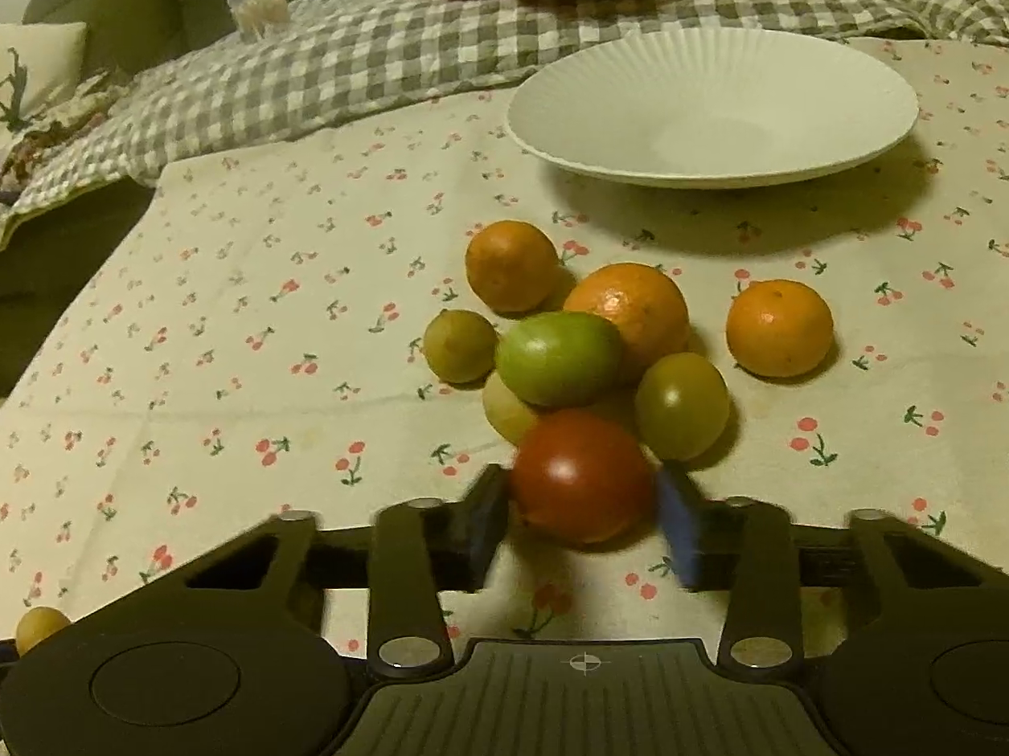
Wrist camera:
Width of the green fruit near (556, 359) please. roughly 36 millimetres
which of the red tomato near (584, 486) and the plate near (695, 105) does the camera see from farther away the plate
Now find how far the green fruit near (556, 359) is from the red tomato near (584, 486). roughly 36 millimetres
